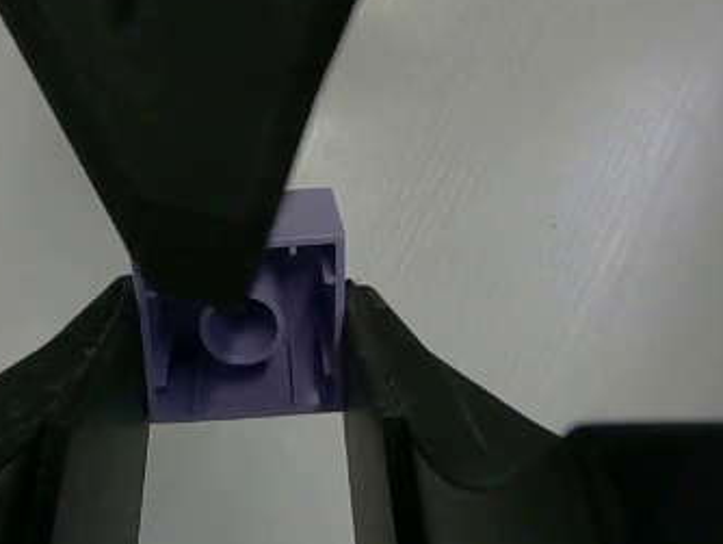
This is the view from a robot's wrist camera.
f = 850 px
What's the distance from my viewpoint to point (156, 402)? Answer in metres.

It's 0.132 m away.

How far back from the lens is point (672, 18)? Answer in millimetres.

It's roughly 379 mm from the lens.

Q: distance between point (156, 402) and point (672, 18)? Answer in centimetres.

I'd say 32.8 cm.

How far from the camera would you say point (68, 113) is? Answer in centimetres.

Close to 8.6 cm.

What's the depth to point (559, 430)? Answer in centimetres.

About 37.1 cm.

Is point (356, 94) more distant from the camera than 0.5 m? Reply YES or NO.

NO

